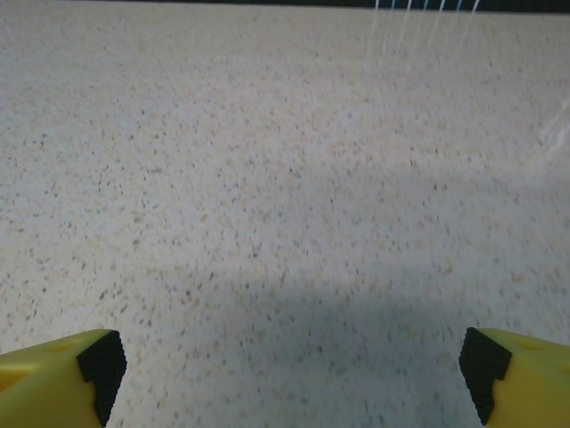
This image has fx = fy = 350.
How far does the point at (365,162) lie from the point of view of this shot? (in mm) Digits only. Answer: 253
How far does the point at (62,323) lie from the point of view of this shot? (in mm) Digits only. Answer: 183
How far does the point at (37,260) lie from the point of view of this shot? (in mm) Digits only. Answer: 207
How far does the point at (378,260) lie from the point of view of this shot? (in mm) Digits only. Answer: 204
